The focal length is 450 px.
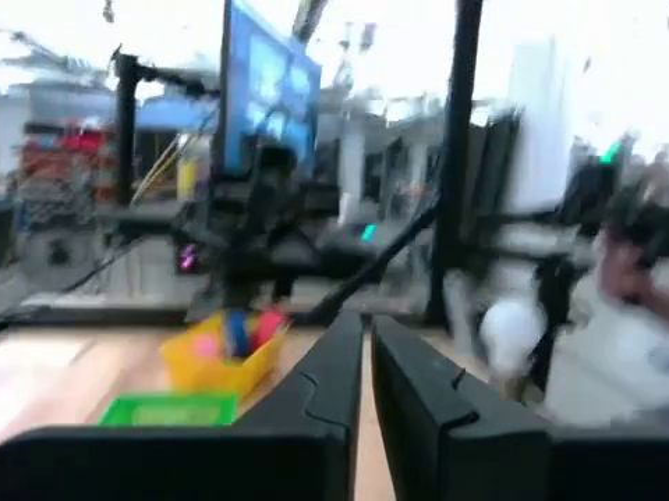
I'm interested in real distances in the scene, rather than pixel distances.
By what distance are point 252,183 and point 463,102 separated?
33.0 cm

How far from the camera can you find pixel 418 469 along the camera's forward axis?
7.0 cm

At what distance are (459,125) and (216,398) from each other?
51.0cm

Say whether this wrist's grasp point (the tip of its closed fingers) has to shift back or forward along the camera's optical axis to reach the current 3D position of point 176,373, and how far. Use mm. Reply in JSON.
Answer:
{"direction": "forward", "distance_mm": 406}

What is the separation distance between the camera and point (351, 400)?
6.8 centimetres

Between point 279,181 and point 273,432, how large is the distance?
0.59 m

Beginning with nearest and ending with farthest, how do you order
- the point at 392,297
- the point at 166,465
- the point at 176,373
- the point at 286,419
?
the point at 166,465, the point at 286,419, the point at 176,373, the point at 392,297

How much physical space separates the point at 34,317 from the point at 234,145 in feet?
1.33

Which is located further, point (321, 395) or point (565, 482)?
point (321, 395)

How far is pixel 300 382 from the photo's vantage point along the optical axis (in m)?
0.07

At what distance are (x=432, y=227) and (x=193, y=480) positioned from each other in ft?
2.37

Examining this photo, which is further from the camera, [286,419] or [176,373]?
[176,373]

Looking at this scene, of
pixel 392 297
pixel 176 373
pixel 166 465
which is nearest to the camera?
pixel 166 465

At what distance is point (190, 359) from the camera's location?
0.52m

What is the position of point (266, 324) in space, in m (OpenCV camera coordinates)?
(-0.089, 0.098, 0.592)

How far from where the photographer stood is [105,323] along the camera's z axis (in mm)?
685

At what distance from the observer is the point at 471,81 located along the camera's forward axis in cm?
64.8

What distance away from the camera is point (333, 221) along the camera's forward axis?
2.230ft

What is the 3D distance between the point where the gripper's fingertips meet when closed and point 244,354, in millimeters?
477

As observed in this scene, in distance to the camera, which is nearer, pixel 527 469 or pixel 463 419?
pixel 527 469

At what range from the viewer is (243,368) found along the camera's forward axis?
1.657 ft

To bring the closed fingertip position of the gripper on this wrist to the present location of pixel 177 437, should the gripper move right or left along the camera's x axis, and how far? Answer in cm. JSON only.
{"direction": "left", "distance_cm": 2.0}

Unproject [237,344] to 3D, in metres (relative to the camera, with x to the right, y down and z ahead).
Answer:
(-0.121, 0.117, 0.558)

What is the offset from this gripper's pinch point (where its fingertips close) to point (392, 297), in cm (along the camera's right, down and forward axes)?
(9.1, 6.0, 66.9)

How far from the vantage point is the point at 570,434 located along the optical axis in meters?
0.04

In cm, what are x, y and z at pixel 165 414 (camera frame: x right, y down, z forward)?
(-16.6, 16.0, 43.4)
